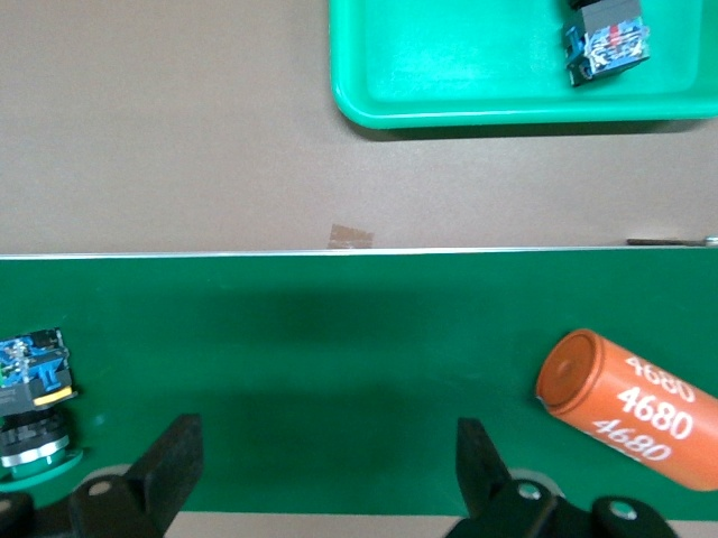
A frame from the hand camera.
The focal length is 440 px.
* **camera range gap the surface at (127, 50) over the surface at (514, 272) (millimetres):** 68
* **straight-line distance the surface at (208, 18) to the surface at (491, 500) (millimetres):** 320
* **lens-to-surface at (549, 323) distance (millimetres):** 227
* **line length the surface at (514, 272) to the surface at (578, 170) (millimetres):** 111
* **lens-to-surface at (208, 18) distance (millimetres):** 288
